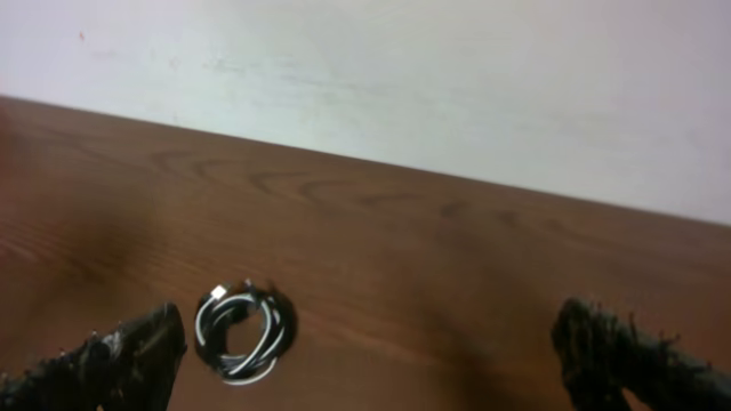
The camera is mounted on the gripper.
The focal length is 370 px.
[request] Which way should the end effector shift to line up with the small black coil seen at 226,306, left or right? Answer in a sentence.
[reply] For the small black coil seen at 226,306, it's left.
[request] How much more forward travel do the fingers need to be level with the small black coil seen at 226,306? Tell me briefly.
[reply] Approx. 27.7 cm.
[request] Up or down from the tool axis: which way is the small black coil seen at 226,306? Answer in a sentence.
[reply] To aim directly at the small black coil seen at 226,306, the end effector must shift, in its own frame, down.
